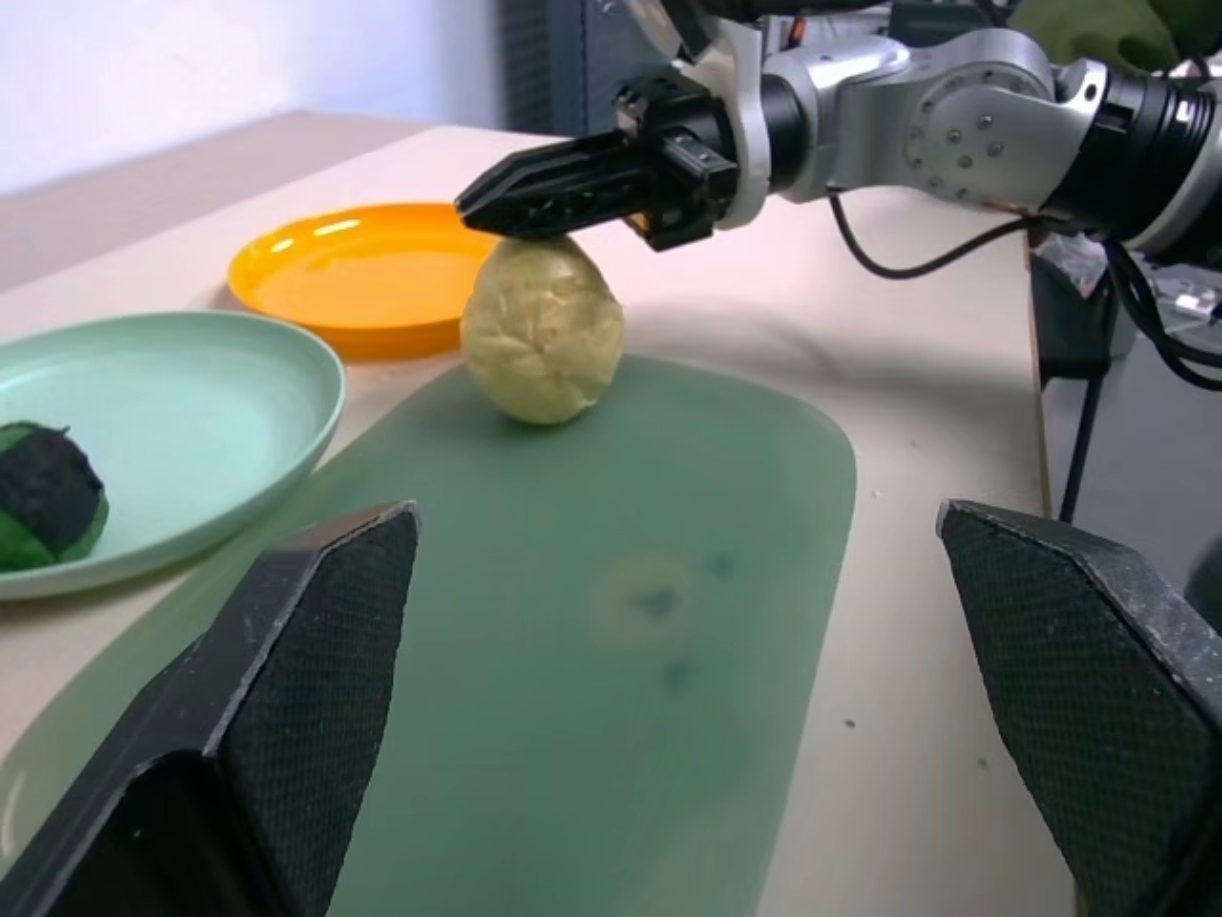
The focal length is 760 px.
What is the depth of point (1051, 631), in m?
0.08
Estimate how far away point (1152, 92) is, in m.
0.29
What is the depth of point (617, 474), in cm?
31.5
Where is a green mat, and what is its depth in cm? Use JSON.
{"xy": [631, 631], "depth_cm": 24.9}
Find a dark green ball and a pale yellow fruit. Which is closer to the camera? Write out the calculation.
Dark green ball: at (44, 495), depth: about 24.6 cm
Pale yellow fruit: at (545, 327), depth: about 31.2 cm
Comparison: 24.6 < 31.2
Closer: dark green ball
